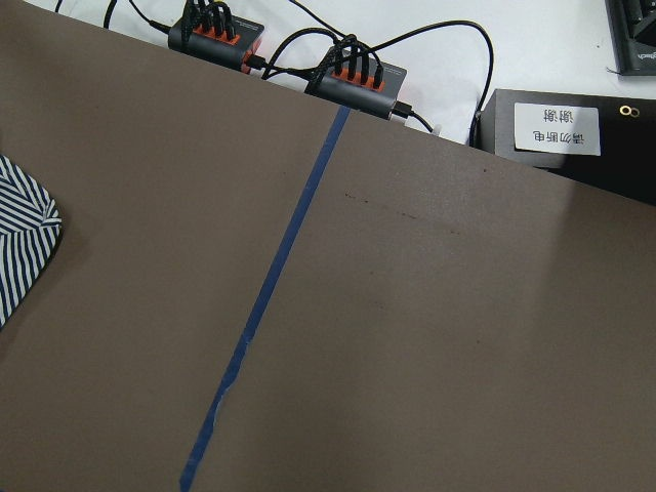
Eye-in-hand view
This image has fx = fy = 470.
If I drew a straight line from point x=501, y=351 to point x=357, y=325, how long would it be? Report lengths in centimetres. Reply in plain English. The 3D distance between point x=501, y=351 and point x=357, y=325 comes to 11.6 centimetres.
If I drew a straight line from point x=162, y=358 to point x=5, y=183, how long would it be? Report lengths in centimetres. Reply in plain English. The 3D distance between point x=162, y=358 and point x=5, y=183 comes to 21.4 centimetres.
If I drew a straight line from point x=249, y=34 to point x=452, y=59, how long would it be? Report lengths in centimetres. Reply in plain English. The 3D distance between point x=249, y=34 and point x=452, y=59 comes to 23.5 centimetres.
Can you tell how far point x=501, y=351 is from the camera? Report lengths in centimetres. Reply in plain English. The camera is separated from point x=501, y=351 by 37.6 centimetres.
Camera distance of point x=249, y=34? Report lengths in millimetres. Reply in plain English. The z-distance from the camera to point x=249, y=34 is 537 millimetres.
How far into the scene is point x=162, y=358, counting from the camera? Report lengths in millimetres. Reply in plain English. Point x=162, y=358 lies at roughly 384 millimetres from the camera.
